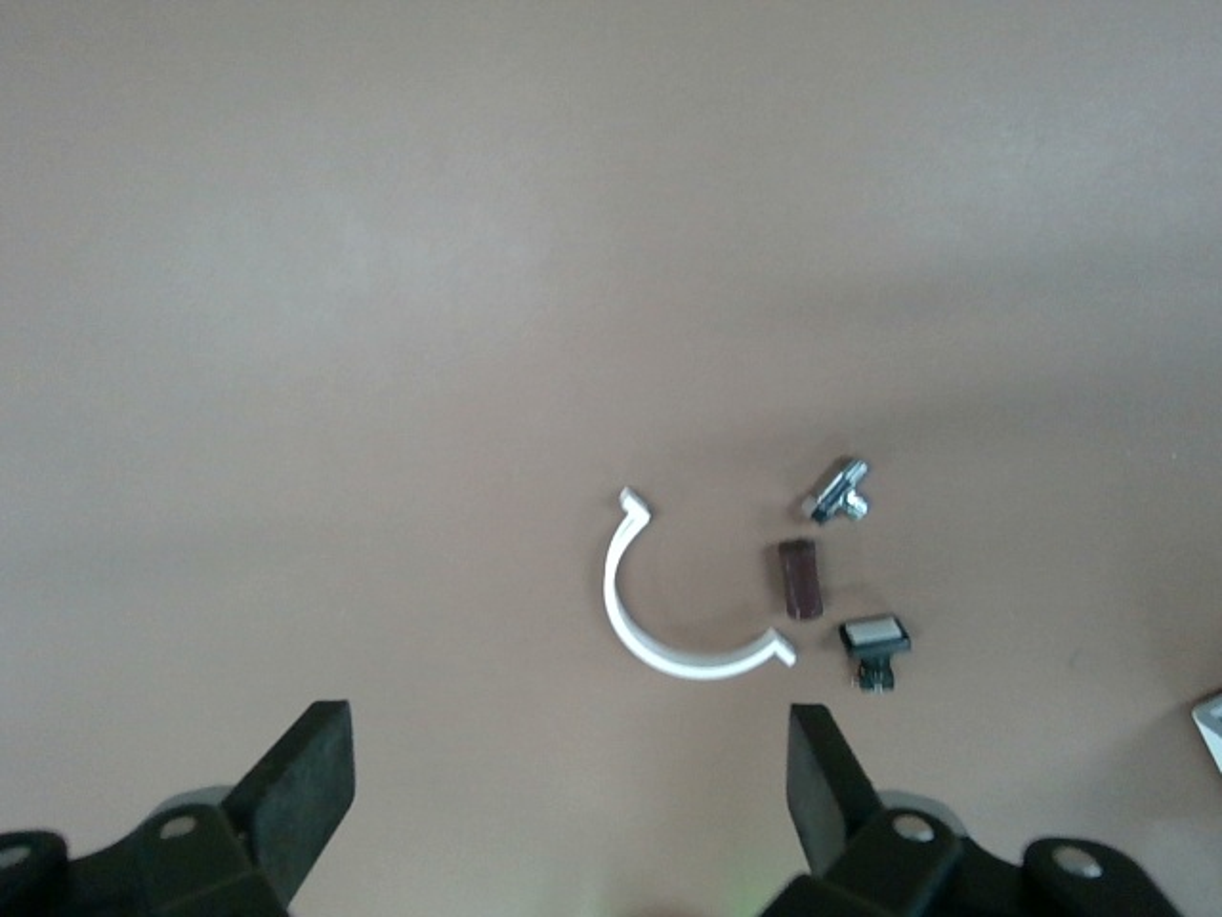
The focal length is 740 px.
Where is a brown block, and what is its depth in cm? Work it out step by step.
Pixel: (799, 577)
Edges: (795, 539), (805, 619)
Size in pixels = √((805 − 795)² + (619 − 539)²) = 81 px
Actual size ≈ 6.6 cm
Depth = focal length × actual size ÷ size in pixels = 740 × 6.6 ÷ 81 = 60.3 cm
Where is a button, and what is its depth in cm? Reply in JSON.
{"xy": [875, 637], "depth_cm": 60.6}
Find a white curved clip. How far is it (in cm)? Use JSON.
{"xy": [638, 644], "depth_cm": 62.1}
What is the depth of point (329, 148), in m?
0.543
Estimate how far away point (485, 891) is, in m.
0.704
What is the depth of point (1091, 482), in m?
0.590
